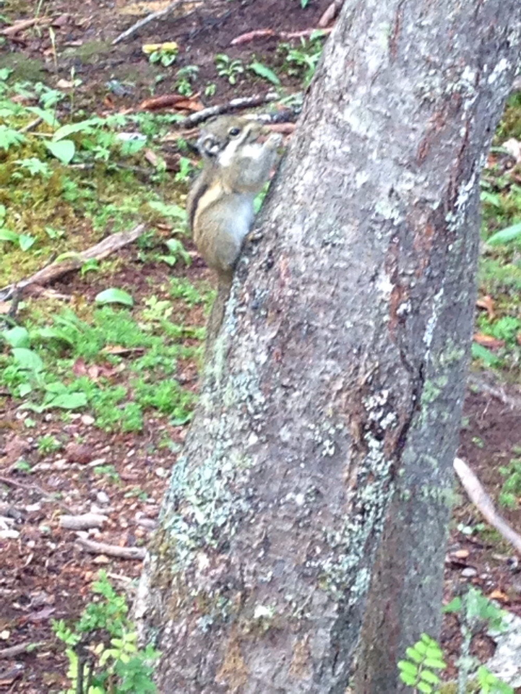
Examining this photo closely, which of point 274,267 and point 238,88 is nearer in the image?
point 274,267

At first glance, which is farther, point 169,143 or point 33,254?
point 169,143

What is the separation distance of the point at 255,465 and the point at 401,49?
1007 millimetres

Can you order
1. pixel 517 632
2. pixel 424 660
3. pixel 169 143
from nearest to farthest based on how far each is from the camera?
pixel 424 660
pixel 517 632
pixel 169 143

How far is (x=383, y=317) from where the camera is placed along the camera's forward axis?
2348 mm

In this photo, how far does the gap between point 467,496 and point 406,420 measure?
2.06 m

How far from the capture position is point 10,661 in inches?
126

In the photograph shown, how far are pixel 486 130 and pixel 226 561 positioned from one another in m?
1.18

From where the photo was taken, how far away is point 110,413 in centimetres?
470

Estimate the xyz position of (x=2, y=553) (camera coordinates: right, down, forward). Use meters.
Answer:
(-0.92, 0.74, 3.73)

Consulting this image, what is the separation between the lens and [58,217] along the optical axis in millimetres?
6242

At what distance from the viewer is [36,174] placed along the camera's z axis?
644 cm

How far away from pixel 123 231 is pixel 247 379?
12.5ft

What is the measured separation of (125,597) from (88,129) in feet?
13.8

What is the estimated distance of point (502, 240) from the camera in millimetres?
5980

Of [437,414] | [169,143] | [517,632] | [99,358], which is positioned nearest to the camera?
[437,414]

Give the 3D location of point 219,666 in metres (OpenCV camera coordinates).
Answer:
(-0.10, 0.79, 2.56)

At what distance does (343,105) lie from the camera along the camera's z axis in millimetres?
2379

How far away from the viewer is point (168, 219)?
634cm

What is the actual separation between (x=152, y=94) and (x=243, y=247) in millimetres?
5456

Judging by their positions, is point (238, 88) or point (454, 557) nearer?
point (454, 557)

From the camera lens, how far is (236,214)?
3604mm

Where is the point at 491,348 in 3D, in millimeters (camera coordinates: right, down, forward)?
(1194, 5, 5391)
